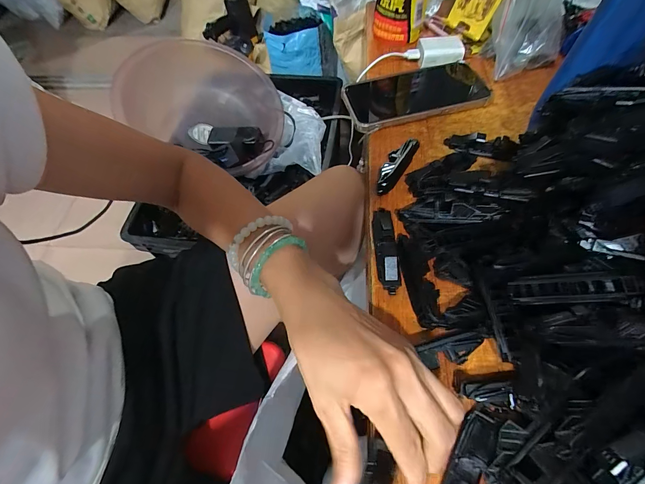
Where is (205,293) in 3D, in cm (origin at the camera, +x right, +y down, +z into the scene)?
(-13.1, 5.7, 34.3)

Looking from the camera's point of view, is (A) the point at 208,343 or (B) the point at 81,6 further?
(B) the point at 81,6

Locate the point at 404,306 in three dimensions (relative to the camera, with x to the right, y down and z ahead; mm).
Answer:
(67, 53, 254)

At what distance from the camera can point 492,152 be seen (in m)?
0.325

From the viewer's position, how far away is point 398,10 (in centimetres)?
40.2

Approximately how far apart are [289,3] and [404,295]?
124.8 cm

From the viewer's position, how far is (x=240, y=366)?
388 millimetres

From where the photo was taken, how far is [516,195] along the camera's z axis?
10.50 inches

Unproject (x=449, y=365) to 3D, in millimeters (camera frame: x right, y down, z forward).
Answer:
(95, 92, 231)

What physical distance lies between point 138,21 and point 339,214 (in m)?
2.146

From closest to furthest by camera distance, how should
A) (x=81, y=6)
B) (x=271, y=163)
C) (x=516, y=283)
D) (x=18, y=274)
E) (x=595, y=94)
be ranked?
1. (x=18, y=274)
2. (x=516, y=283)
3. (x=595, y=94)
4. (x=271, y=163)
5. (x=81, y=6)

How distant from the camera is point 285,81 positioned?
919 mm

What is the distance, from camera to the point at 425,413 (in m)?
0.171

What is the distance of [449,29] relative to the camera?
0.438 metres

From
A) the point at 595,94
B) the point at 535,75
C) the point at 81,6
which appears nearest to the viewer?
the point at 595,94

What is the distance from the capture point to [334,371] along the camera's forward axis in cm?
17.9

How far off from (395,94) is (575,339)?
44.9 centimetres

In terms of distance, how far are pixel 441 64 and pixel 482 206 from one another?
0.229m

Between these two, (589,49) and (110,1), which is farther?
(110,1)

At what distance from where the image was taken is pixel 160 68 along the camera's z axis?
832mm

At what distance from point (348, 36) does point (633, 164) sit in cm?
50.2

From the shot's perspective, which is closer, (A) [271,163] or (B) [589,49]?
(B) [589,49]

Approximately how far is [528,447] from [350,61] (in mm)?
637
